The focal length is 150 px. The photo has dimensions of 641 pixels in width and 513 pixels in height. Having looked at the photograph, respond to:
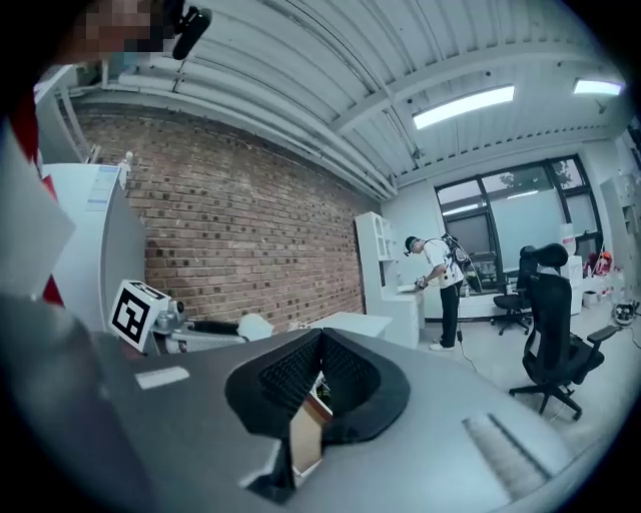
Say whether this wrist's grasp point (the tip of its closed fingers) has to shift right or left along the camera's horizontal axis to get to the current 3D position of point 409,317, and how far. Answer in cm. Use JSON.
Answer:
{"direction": "right", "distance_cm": 98.5}

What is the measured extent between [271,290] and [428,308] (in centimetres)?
269.1

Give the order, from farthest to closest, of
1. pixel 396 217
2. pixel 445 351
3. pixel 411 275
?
1. pixel 396 217
2. pixel 411 275
3. pixel 445 351

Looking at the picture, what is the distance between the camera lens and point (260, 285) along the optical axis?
104.4 centimetres

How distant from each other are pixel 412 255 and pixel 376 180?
4.843 ft

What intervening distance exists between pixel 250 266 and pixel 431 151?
117.74 inches

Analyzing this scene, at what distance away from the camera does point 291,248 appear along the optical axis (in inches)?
50.89

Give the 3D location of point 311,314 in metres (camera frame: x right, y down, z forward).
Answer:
(-0.099, 0.550, 1.329)

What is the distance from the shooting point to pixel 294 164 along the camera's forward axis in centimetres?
146.5

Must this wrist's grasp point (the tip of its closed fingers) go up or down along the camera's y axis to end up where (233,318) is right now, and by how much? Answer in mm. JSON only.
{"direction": "down", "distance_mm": 367}

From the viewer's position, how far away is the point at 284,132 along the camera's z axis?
3.900 ft

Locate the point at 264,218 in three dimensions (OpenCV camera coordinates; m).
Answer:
(-0.461, -0.281, 1.145)

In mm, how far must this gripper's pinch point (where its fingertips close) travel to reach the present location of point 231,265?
1011

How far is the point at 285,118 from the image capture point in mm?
1240

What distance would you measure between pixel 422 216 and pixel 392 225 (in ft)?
2.038

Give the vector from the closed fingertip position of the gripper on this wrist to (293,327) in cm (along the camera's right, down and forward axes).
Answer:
(-15.4, 35.5, 68.3)

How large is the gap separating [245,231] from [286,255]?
384mm

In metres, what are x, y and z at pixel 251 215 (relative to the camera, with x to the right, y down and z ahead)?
(-0.537, -0.290, 1.067)

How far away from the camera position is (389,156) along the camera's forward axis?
209.7 centimetres

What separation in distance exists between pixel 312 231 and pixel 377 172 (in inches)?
54.12

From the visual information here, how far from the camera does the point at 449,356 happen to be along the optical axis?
4.137 ft

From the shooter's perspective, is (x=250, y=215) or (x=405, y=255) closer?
(x=250, y=215)

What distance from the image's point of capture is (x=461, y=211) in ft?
7.034

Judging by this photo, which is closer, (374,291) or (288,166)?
(288,166)

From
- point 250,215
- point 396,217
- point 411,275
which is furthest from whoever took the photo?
point 396,217

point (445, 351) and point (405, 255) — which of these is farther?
point (405, 255)

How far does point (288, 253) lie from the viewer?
49.69 inches
